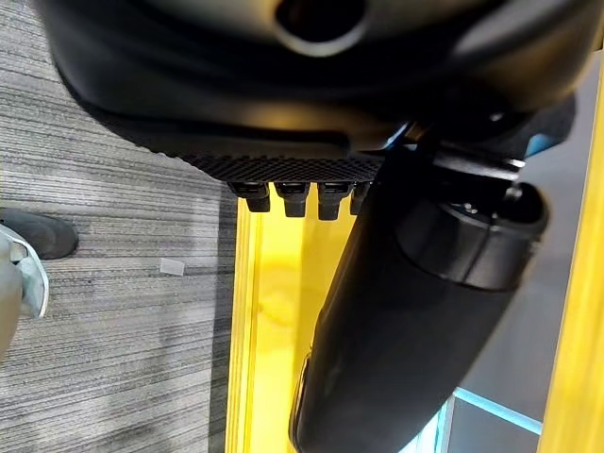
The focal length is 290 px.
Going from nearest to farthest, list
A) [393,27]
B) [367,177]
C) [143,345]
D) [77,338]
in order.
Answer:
[393,27]
[367,177]
[77,338]
[143,345]

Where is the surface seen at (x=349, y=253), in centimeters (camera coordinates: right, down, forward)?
(0.8, 0.4, 7.0)

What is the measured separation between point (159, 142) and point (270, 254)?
38.6 cm

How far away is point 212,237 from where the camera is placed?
58.6cm

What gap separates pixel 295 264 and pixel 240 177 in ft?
1.246

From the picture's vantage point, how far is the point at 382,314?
6.5 cm

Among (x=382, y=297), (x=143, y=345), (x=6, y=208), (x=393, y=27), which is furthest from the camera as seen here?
(x=143, y=345)

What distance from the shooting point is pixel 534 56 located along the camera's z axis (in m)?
0.041

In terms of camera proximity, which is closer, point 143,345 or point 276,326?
point 276,326

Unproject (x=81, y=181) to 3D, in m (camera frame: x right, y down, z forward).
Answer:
(-0.384, -0.093, 0.466)

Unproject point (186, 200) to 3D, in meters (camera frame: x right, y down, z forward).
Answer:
(-0.251, -0.074, 0.552)

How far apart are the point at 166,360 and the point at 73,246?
26.4cm

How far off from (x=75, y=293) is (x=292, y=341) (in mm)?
364

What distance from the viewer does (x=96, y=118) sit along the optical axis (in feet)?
0.182

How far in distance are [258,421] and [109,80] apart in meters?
0.524

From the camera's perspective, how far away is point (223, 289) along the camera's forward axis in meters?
0.610

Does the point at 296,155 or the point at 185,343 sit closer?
the point at 296,155

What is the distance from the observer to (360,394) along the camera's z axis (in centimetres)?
7.5

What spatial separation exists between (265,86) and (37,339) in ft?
2.005

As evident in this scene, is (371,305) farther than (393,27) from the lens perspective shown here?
Yes

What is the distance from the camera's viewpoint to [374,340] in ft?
0.222

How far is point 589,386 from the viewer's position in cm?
15.6

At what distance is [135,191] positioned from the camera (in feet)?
1.660
